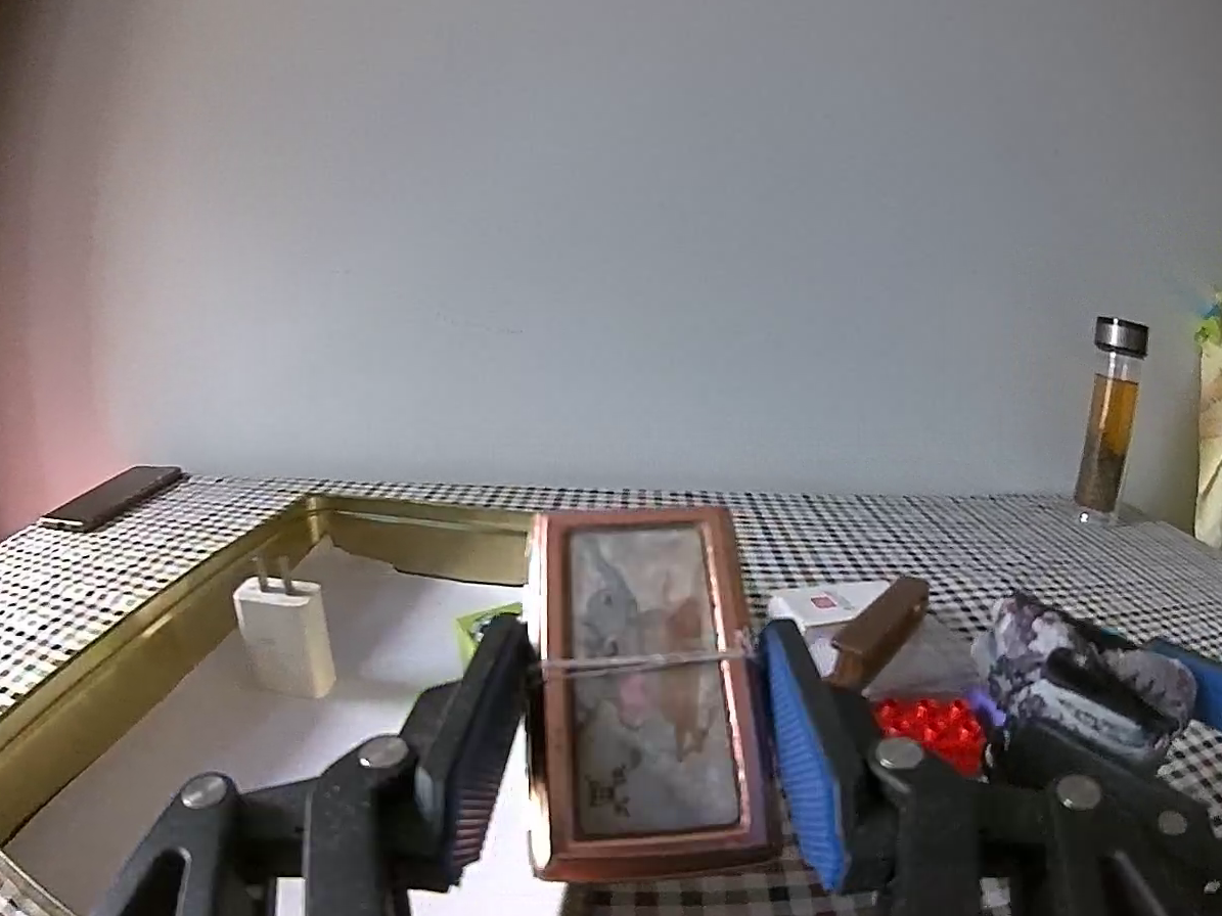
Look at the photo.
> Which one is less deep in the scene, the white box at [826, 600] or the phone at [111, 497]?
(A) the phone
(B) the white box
(B)
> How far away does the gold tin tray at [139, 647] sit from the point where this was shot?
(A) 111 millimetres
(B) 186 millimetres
(B)
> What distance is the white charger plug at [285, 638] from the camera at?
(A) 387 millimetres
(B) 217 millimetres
(B)
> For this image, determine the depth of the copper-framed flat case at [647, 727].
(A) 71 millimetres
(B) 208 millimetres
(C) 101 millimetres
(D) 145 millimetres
(C)
